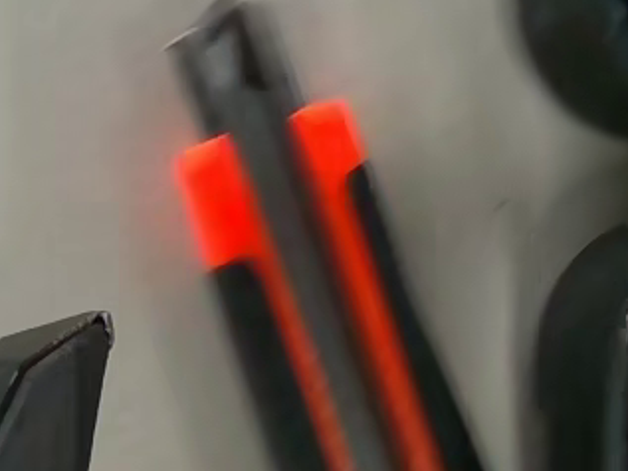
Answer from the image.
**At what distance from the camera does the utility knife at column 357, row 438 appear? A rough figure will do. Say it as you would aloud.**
One hundred twenty-seven millimetres.

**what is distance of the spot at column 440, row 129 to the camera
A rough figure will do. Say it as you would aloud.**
One hundred fifty millimetres.

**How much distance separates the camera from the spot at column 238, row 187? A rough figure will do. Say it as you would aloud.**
One hundred twenty-four millimetres.

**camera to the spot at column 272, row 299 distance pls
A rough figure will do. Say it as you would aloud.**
One hundred twenty-five millimetres.

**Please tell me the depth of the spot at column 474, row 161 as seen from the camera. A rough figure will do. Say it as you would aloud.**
One hundred fifty-two millimetres.

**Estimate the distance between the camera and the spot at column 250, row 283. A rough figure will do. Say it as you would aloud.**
One hundred twenty-five millimetres.

